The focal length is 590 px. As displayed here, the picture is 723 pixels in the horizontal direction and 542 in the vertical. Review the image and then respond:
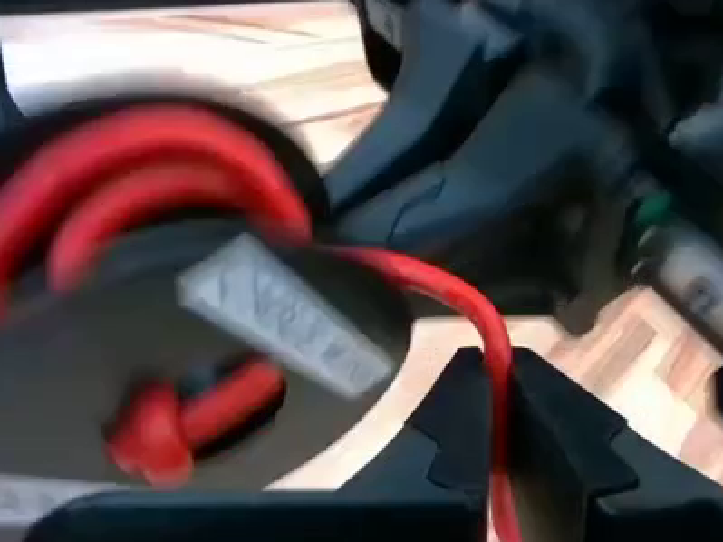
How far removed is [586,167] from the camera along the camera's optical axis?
9.9 cm

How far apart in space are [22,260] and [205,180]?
0.084 feet

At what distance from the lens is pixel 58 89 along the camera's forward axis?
0.379 metres

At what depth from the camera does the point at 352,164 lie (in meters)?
0.122

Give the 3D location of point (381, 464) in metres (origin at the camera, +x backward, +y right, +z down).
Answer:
(-0.064, 0.002, 0.021)

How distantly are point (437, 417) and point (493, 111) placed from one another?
64 mm

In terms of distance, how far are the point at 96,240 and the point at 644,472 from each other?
2.87 inches

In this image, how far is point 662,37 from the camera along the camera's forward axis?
10.9 cm

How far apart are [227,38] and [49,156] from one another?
44.2cm

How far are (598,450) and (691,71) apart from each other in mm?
84

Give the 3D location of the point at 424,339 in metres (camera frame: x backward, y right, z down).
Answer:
(-0.352, 0.039, 0.042)

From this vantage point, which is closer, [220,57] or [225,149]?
[225,149]

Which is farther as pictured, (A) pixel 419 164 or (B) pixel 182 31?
(B) pixel 182 31

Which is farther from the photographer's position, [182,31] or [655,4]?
[182,31]

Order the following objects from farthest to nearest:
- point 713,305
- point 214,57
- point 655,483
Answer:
point 214,57 → point 713,305 → point 655,483

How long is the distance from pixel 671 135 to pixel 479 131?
3.8 cm

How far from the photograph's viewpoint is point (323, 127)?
0.452 metres

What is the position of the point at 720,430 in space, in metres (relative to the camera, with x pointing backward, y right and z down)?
(-0.395, 0.259, 0.116)

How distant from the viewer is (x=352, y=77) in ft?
1.686

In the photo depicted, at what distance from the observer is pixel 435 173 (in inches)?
4.46

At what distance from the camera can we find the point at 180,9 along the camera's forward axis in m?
0.482

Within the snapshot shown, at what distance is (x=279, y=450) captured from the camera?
3.92 inches

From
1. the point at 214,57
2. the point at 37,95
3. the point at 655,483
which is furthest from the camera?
the point at 214,57
